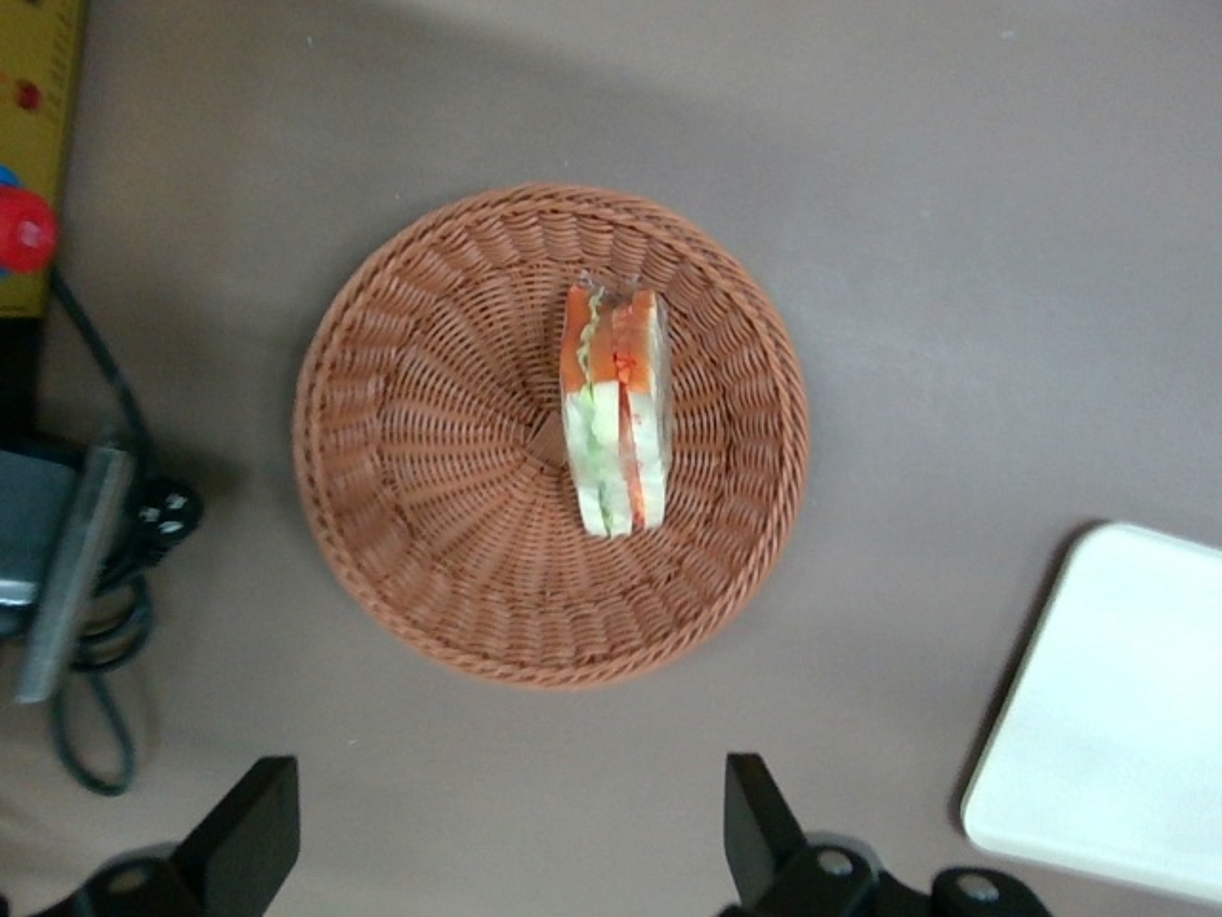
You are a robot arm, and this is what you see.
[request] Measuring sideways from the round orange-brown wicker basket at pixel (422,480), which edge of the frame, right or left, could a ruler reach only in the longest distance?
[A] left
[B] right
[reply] B
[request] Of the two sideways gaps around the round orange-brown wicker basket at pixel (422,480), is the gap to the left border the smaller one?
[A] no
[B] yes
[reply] B
